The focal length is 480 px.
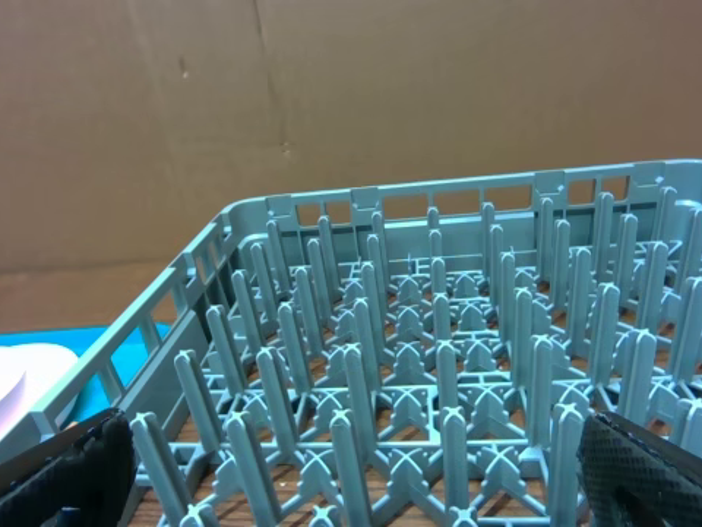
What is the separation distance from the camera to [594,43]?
0.506m

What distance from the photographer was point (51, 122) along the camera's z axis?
1.958 ft

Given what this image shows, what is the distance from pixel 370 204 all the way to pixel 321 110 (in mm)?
143

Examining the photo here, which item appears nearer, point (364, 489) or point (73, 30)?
point (364, 489)

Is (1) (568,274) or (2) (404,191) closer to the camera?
(1) (568,274)

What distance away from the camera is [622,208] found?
0.465m

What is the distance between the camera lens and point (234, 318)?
43.6 cm

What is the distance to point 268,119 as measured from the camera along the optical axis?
572 millimetres

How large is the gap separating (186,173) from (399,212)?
0.278m

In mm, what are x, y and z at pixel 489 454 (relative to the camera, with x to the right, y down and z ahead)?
(81, 112, 277)

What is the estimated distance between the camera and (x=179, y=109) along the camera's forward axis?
575 millimetres

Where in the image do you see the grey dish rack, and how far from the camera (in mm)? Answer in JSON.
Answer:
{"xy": [480, 352], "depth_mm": 372}

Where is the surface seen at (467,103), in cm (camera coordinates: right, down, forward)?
(13.4, -18.5, 54.3)

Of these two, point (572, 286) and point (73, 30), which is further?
point (73, 30)

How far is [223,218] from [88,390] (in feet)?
0.650

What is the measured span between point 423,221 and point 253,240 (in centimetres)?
18.3

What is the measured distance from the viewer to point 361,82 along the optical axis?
0.545 meters

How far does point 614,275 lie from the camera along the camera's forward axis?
16.57 inches
